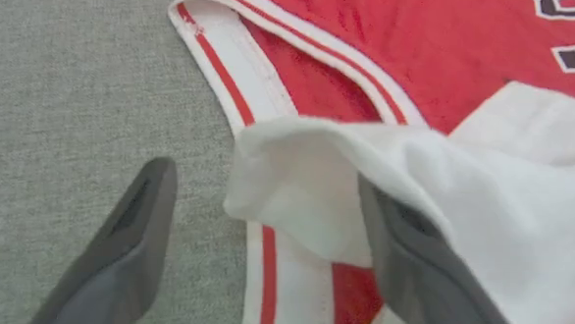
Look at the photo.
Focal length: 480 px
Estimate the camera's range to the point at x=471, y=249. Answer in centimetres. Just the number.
11.1
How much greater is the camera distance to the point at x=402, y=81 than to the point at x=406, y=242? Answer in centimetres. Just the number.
8.4
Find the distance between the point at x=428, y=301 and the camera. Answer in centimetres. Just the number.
7.5
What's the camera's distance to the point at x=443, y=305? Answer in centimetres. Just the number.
7.3
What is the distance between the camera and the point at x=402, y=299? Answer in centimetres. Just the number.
8.3
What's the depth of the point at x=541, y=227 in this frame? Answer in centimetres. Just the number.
11.7
